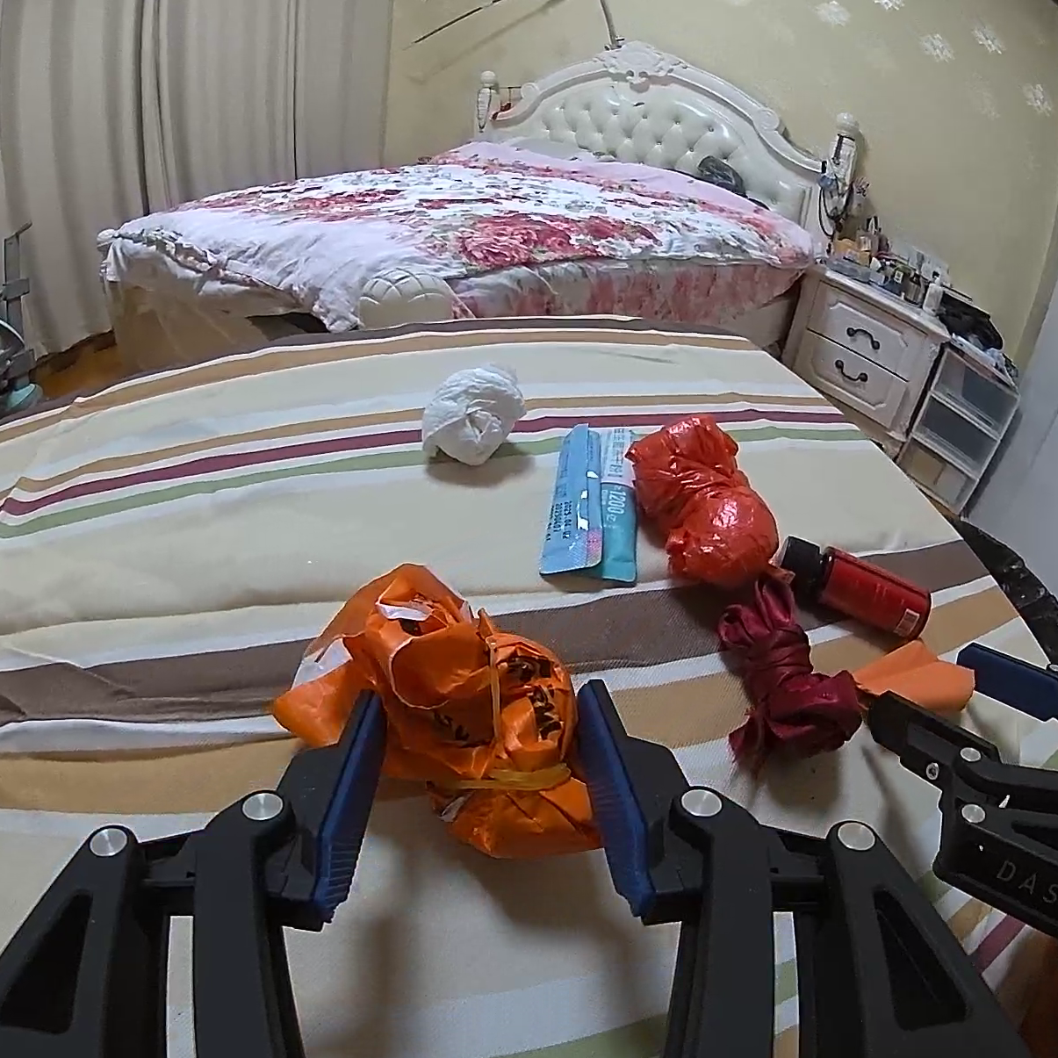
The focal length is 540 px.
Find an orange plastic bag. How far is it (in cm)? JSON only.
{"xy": [489, 745], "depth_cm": 10.9}
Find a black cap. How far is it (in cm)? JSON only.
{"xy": [802, 555], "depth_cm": 18.4}
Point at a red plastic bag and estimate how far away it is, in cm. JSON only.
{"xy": [723, 539], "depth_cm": 17.2}
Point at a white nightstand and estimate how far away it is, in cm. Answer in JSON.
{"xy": [869, 349], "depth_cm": 129.5}
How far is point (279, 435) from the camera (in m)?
0.256
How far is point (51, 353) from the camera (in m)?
1.814
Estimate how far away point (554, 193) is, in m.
1.100
